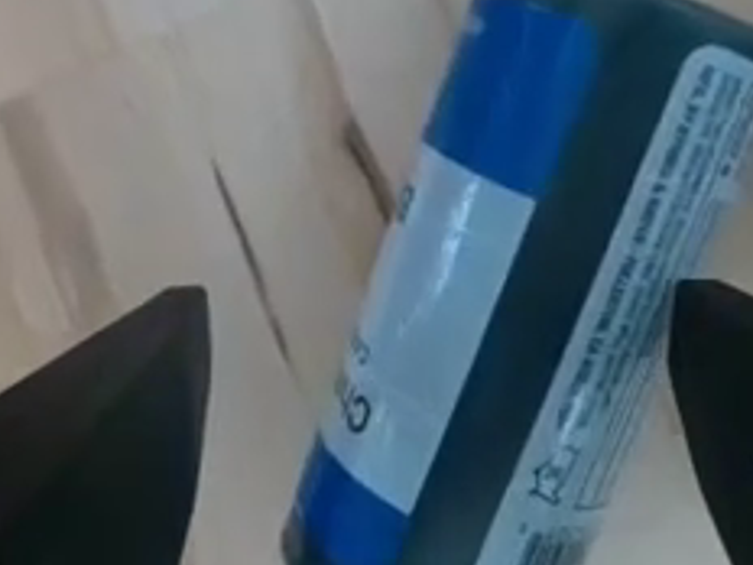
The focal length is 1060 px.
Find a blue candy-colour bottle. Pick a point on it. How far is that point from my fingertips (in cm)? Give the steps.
Where the fingertips would meet: at (454, 331), depth ≈ 11.0 cm
Blue candy-colour bottle: at (530, 316), depth ≈ 10.4 cm
Forward = object depth − fingertip depth = 10.4 − 11.0 = -0.6 cm
Right of the fingertips ≈ 0.7 cm
Down from the fingertips ≈ -0.2 cm
Total distance = √(forward² + right² + down²) = √((-0.6)² + 0.7² + (-0.2)²) = 0.9 cm
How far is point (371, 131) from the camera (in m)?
0.147
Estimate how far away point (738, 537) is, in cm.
9.3
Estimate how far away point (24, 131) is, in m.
0.160
